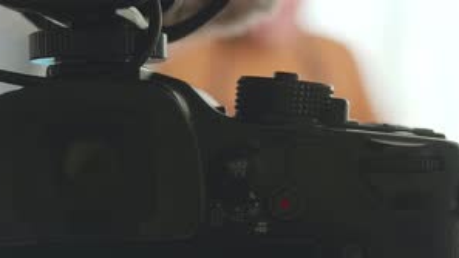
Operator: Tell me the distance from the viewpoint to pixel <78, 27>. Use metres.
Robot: 0.375
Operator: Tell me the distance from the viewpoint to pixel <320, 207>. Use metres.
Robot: 0.388
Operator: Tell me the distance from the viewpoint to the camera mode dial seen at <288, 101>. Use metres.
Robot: 0.387
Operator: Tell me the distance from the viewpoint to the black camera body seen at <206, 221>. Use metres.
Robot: 0.381
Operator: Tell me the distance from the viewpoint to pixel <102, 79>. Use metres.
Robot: 0.368
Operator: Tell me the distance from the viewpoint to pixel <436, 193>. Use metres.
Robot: 0.393
